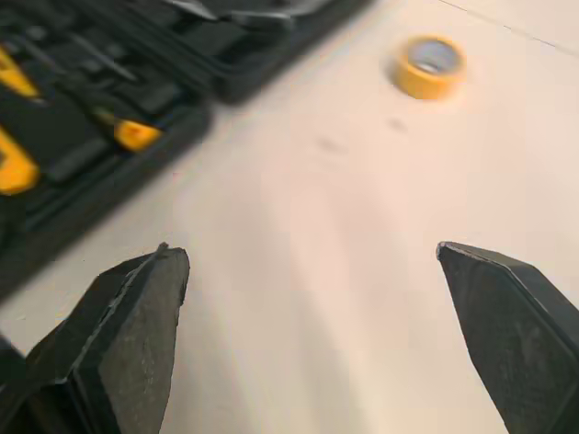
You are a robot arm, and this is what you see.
What depth does the camera see the tape roll at (429, 63) at in centimetres?
Answer: 27.0
How far away from the viewer does point (37, 241) sit in centimetres?
Answer: 19.4
Depth-wise, which is further back, point (171, 99) or point (140, 261)?
Answer: point (171, 99)
Could you estimate how far point (130, 335) is from the camera in centimetres?
Answer: 6.2
which one is more distant point (119, 153) or point (301, 402)
Answer: point (119, 153)
Using depth, how far is point (350, 15) from the tape roll at (429, 63) in centimetres?
Answer: 8.1
How far is point (350, 15) from where the picture was taken in centimetres?
Answer: 29.9
